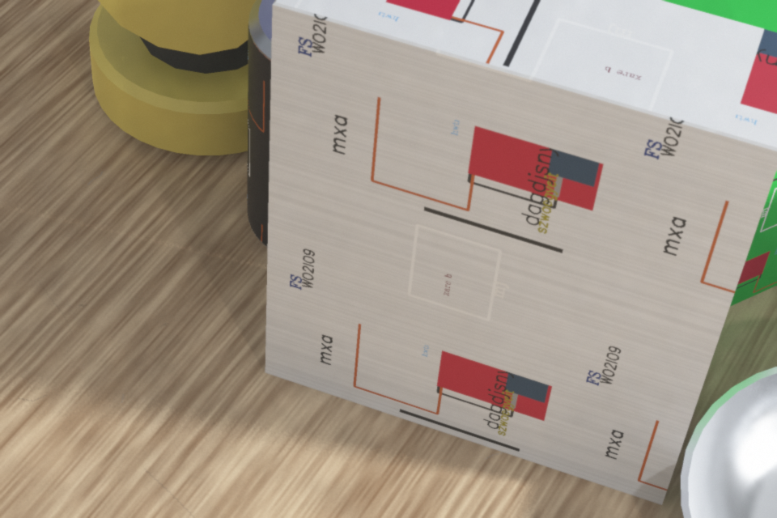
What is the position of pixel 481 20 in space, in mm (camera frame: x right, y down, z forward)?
(32, -81, 564)

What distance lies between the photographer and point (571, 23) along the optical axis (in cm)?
56.6

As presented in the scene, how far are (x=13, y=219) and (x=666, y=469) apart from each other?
316mm

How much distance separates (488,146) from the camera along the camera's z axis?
57.5 centimetres

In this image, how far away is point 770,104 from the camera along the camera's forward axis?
0.546m

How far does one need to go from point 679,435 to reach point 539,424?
58 millimetres

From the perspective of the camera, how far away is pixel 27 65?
2.736 ft

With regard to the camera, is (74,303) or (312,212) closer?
(312,212)

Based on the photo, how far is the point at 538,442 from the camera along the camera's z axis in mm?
682

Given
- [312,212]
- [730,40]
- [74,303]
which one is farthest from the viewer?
[74,303]

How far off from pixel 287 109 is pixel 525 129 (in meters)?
0.089

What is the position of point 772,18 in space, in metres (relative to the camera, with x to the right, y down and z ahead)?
(0.146, -0.091, 0.633)

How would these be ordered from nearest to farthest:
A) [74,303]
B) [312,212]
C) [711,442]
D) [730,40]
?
[730,40] → [312,212] → [711,442] → [74,303]

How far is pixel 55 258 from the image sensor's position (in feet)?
2.463

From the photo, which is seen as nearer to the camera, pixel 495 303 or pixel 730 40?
pixel 730 40

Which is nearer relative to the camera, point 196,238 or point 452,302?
point 452,302

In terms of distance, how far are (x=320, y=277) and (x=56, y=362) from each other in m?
0.133

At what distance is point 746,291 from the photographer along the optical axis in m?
0.756

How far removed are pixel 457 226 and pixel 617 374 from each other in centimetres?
8.8

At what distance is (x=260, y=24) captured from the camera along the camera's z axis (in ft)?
2.233

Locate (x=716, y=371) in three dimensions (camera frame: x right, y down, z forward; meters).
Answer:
(0.144, 0.050, 0.733)

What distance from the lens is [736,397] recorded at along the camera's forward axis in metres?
0.683

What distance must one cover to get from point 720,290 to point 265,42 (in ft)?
0.700
